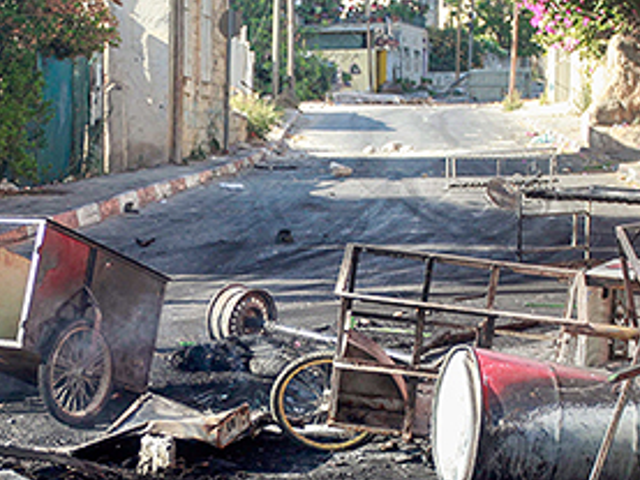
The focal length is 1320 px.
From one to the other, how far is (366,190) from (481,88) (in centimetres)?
5455

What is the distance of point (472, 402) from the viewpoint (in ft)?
18.9

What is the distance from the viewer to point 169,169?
27.2 m

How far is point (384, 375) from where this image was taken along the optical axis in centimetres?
677

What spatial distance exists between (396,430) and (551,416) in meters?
1.11

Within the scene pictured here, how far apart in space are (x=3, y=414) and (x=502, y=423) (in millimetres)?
3249

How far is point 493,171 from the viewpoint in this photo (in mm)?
25927

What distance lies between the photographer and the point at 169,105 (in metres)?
28.6

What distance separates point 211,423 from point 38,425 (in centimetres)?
147

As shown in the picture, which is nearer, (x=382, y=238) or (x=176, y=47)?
(x=382, y=238)

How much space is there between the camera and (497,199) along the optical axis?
14.1 metres

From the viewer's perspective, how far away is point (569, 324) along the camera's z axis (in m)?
6.20

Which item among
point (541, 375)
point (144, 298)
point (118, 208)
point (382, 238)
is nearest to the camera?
point (541, 375)

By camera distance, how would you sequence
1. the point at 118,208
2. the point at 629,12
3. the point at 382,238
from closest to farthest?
1. the point at 382,238
2. the point at 118,208
3. the point at 629,12

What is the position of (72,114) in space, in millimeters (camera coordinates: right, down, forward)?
(-4639, -2368, 24588)

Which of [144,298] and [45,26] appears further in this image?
[45,26]

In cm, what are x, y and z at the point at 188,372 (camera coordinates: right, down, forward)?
(-86, 86, 852)

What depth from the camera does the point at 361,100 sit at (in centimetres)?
6488

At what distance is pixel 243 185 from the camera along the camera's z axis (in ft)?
79.5

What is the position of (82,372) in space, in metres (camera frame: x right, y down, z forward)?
(-1.34, 0.75, 7.32)

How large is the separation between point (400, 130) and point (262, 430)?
33.5 metres

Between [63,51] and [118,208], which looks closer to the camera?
[118,208]

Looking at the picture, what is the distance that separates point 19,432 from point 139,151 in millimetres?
21581
